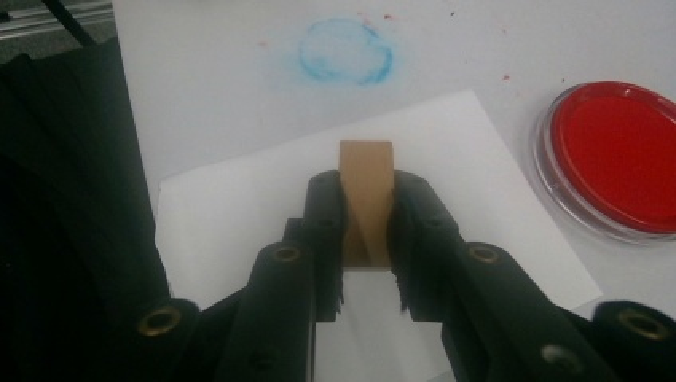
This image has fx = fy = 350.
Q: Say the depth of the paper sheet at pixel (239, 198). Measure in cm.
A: 14.4
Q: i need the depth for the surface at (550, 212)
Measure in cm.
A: 15.4
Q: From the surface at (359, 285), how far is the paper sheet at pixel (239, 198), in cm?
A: 6.0
